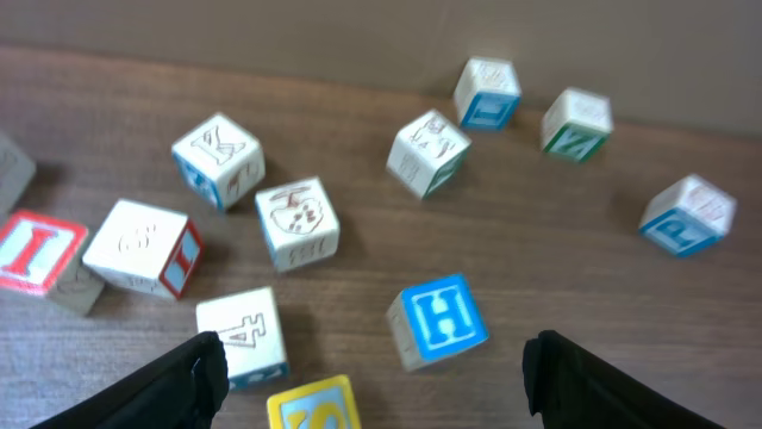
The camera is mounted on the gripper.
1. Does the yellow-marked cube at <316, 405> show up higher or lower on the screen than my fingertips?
Lower
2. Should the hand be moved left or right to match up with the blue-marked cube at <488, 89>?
right
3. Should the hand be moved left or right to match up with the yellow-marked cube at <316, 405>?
left
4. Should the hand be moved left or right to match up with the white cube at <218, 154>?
left
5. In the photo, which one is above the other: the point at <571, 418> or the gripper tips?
The gripper tips
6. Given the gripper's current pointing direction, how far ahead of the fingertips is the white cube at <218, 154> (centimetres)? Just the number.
10.6
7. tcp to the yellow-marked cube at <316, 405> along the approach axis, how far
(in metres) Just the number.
0.022
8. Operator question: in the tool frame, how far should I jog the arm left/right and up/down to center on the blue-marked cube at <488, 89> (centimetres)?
right: 6.6, up: 3.7
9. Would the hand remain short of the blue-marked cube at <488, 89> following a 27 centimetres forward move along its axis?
No
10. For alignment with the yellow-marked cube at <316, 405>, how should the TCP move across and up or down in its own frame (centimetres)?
left: 2.2, down: 4.8
